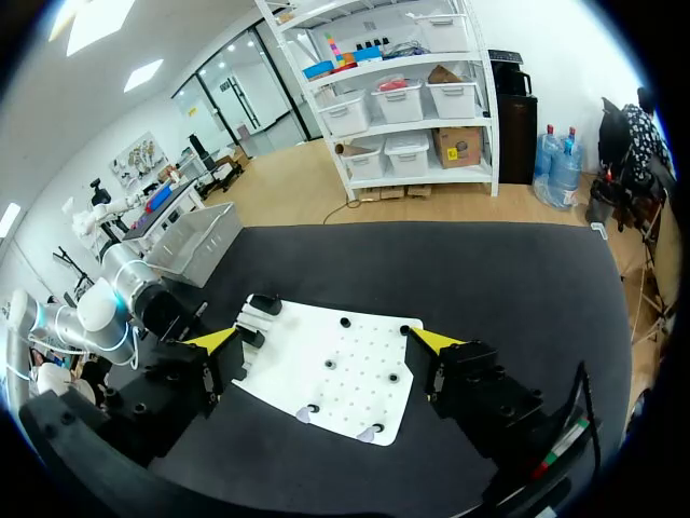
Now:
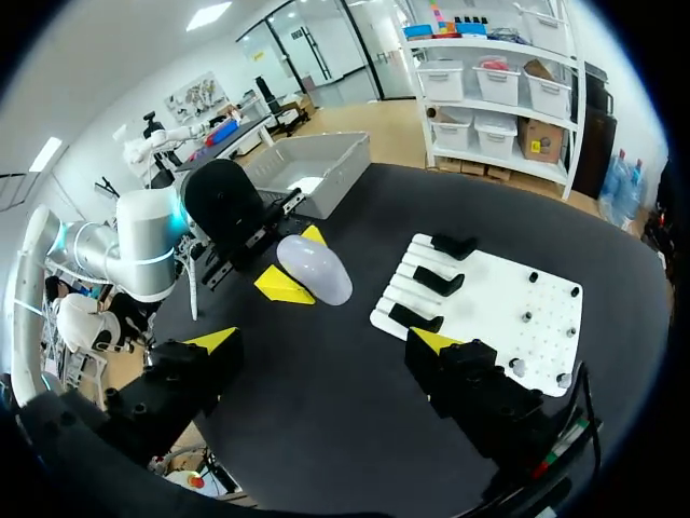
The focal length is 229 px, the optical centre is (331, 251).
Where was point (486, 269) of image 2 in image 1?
[299, 320]
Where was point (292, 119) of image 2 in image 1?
[227, 173]
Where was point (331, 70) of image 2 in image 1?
[259, 119]
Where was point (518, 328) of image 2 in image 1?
[323, 375]
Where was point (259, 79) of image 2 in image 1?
[192, 137]
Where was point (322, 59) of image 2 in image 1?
[250, 109]
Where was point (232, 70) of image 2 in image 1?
[169, 128]
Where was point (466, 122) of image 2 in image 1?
[377, 149]
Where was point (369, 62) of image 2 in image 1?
[292, 105]
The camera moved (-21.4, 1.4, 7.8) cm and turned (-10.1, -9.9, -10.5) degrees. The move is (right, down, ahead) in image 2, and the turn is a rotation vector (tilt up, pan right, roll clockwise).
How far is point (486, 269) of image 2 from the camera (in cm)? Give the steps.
Same point in image 1: (299, 320)
Lens distortion: too large to triangulate
Depth ~ 25.9 cm
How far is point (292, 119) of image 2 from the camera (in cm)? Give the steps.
Same point in image 1: (227, 173)
Lens distortion: too large to triangulate
Depth ~ 326.0 cm
